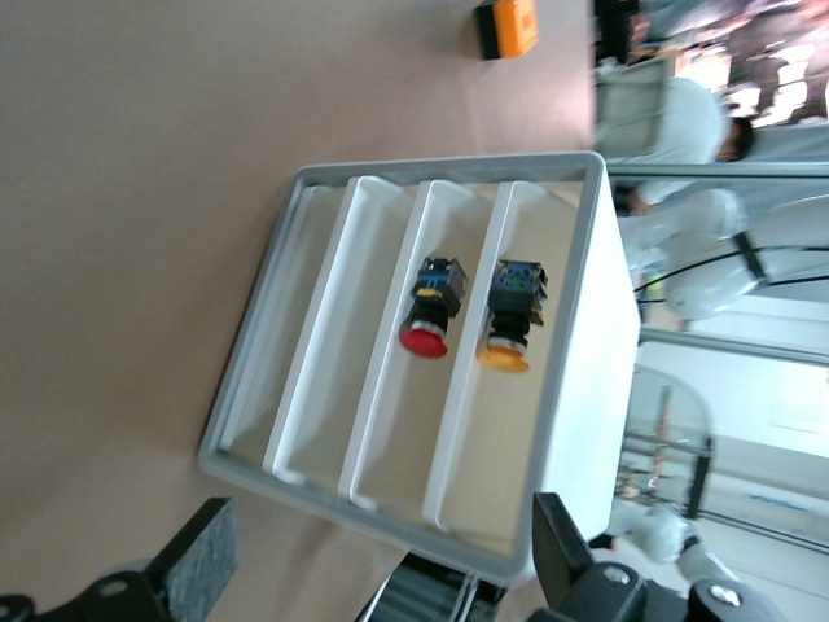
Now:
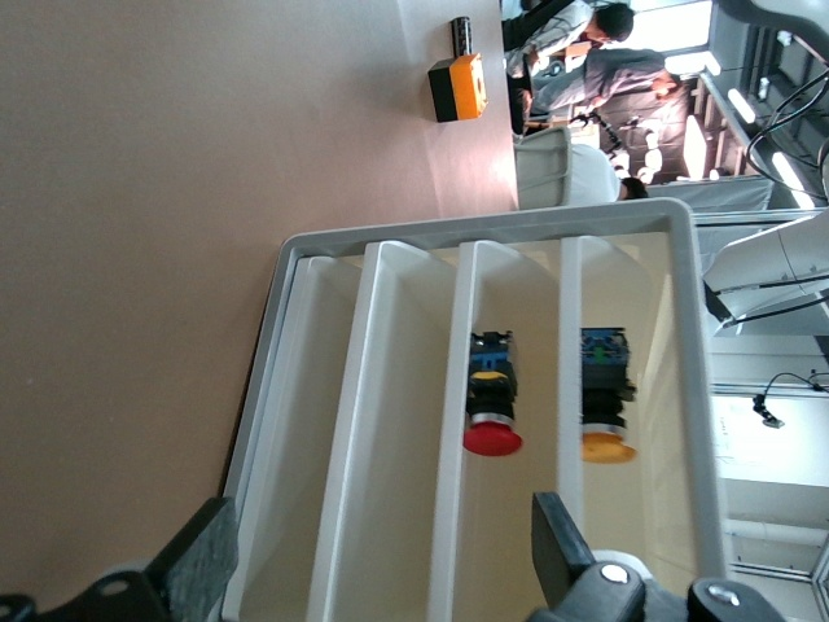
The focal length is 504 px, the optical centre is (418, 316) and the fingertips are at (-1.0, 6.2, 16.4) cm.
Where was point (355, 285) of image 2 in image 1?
[337, 212]
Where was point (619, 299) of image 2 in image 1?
[553, 239]
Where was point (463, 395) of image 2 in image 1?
[398, 305]
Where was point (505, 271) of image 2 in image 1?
[466, 207]
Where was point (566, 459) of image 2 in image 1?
[460, 361]
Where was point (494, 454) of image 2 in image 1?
[423, 355]
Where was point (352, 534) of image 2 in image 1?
[312, 410]
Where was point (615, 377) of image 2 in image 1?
[523, 303]
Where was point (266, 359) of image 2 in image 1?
[268, 265]
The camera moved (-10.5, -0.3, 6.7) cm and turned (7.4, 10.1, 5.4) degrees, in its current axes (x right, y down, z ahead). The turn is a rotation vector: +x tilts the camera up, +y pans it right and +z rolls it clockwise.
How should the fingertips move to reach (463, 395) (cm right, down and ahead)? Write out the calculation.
In image 1: (398, 305)
Lens distortion: small
With the camera's turn undone = (398, 305) rotated by (-7.4, -10.1, -5.4) degrees = (309, 377)
Disparity in x = 309 - 463 = -154 px
Pixels from centre = 309 - 418 = -109 px
Depth = (focal length * move right - pixels from centre * move ahead) / disparity = (504 * (-10.5) - (-109) * 6.7) / (-154) = (-5292 - (-730.3)) / (-154) = -4561.7 / (-154) = 29.6 cm
Right of the camera = (x - centre x) * depth / focal length = (463 - 418) * 29.6 / 504 = 2.6 cm
Down from the camera = (y - centre y) * depth / focal length = (395 - 316) * 29.6 / 504 = 4.6 cm
Offset = (right, down, depth) - fingertips = (2.6, 4.6, 29.6) - (-1.0, 6.2, 16.4) = (3.6, -1.6, 13.2) cm
Is that point where the fingertips would close? no
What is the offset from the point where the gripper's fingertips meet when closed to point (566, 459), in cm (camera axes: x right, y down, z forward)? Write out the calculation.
In image 1: (460, 361)
Lens distortion: small
With the camera's turn undone = (460, 361) rotated by (-7.4, -10.1, -5.4) degrees = (378, 428)
Disparity in x = 378 - 566 = -188 px
Pixels from centre = 378 - 418 = -40 px
Depth = (focal length * move right - pixels from centre * move ahead) / disparity = (504 * (-10.5) - (-40) * 6.7) / (-188) = (-5292 - (-268)) / (-188) = -5024 / (-188) = 26.7 cm
Right of the camera = (x - centre x) * depth / focal length = (566 - 418) * 26.7 / 504 = 7.8 cm
Down from the camera = (y - centre y) * depth / focal length = (459 - 316) * 26.7 / 504 = 7.6 cm
Offset = (right, down, depth) - fingertips = (7.8, 7.6, 26.7) - (-1.0, 6.2, 16.4) = (8.8, 1.4, 10.3) cm
Is that point where the fingertips would close? no
